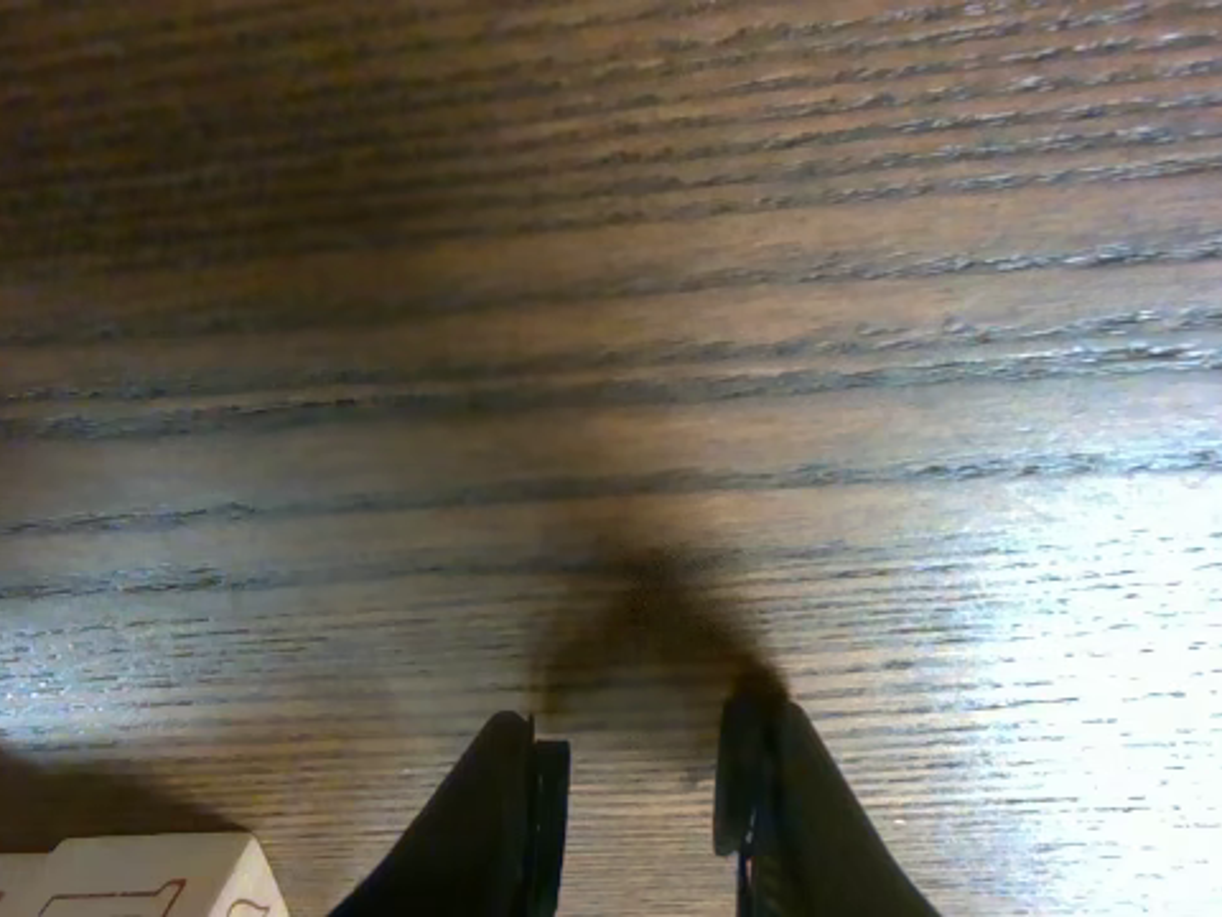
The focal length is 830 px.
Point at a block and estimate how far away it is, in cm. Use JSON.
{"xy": [154, 874], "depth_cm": 10.7}
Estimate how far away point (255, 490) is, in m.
0.09
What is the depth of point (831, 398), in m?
0.08
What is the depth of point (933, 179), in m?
0.07
